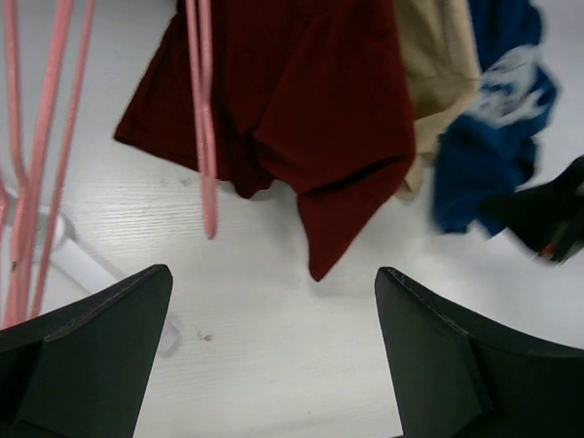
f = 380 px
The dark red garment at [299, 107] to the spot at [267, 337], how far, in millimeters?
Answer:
It's about 265 millimeters.
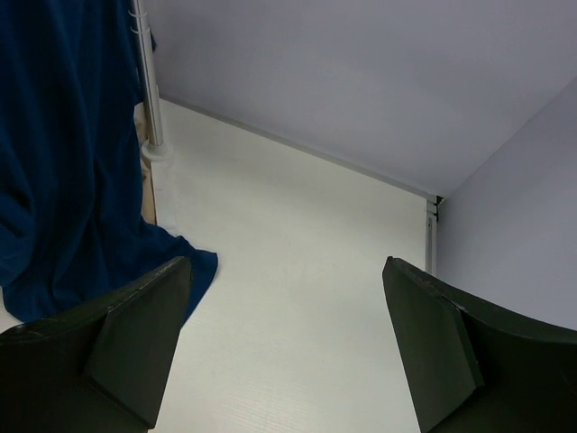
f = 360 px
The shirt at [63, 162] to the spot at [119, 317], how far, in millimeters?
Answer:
It's about 382 millimeters.
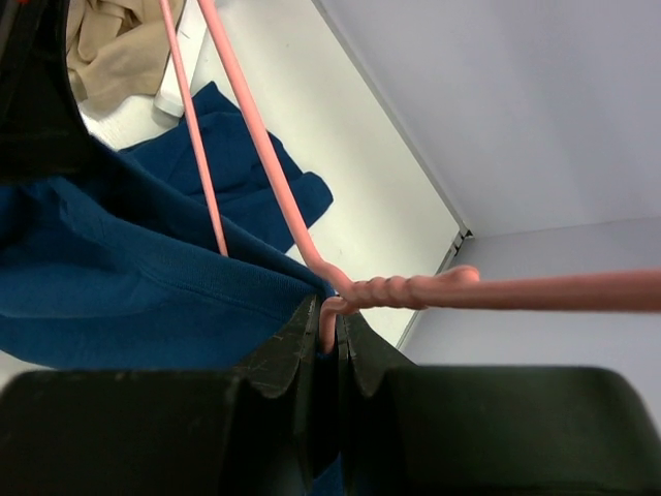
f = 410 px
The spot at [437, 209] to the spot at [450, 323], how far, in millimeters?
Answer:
It's about 206 millimeters.
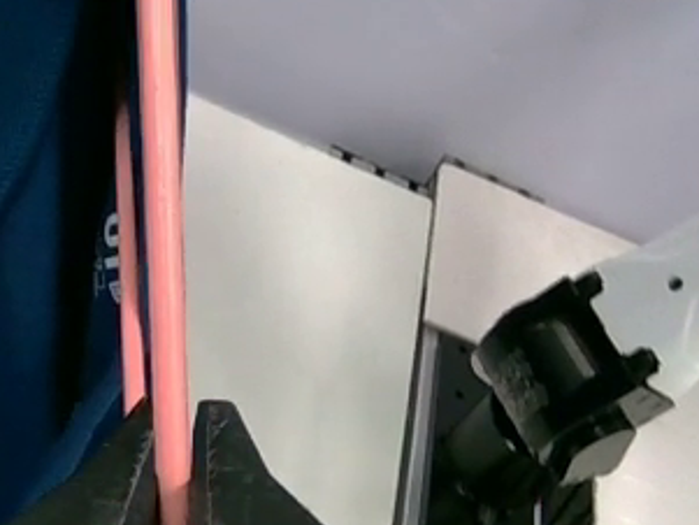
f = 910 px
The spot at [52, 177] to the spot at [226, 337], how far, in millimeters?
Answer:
It's about 385 millimeters.
